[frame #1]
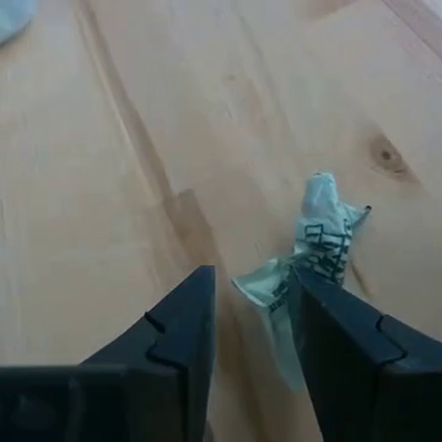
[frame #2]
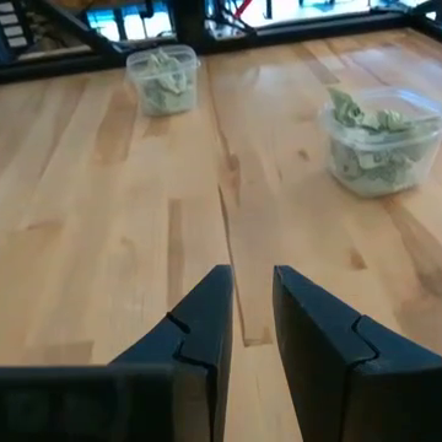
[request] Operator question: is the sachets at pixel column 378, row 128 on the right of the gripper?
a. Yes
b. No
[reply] a. Yes
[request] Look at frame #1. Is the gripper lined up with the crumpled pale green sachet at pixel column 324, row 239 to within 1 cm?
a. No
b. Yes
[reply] a. No
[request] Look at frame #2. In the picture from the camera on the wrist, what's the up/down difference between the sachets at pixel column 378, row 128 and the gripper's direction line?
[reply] Up by 1.3 cm
